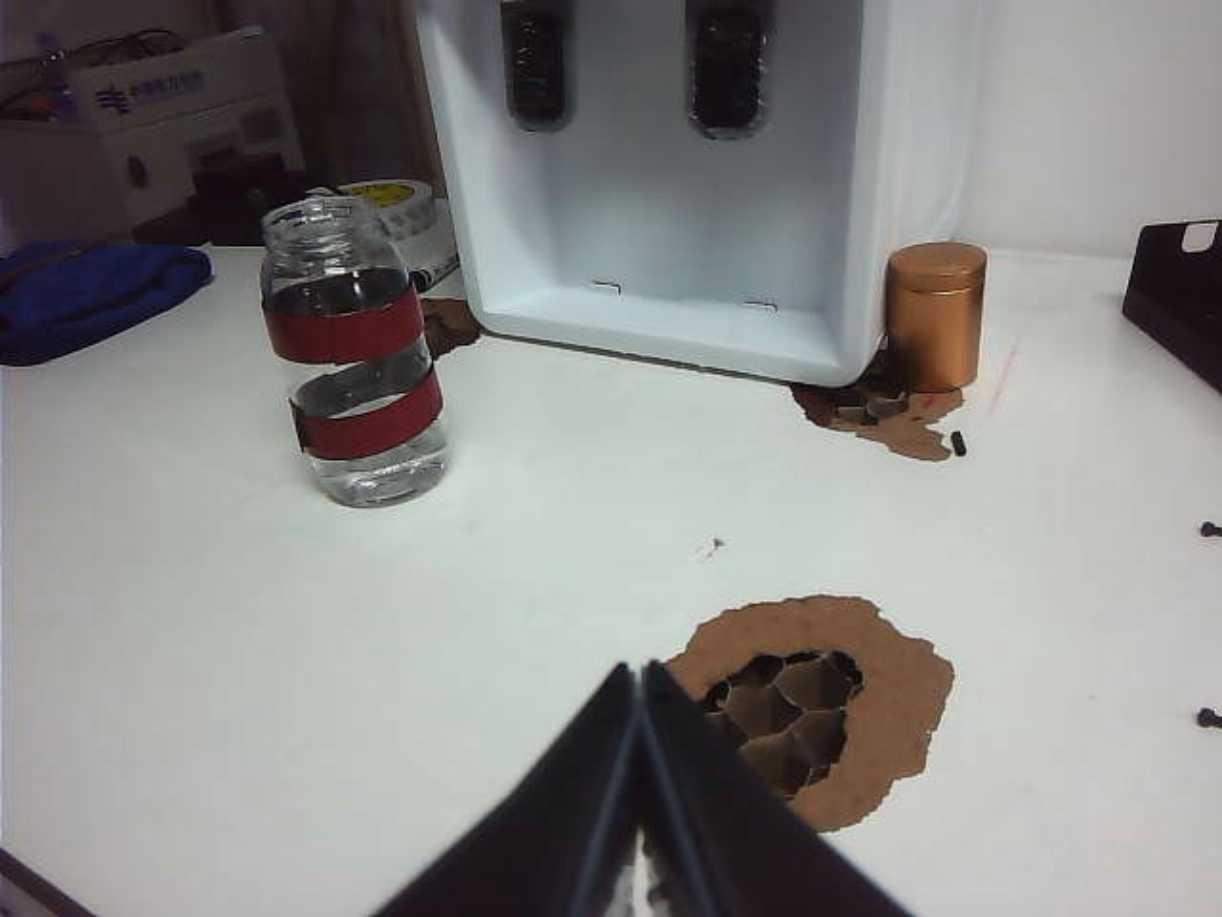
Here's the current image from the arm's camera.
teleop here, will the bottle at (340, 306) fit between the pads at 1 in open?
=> no
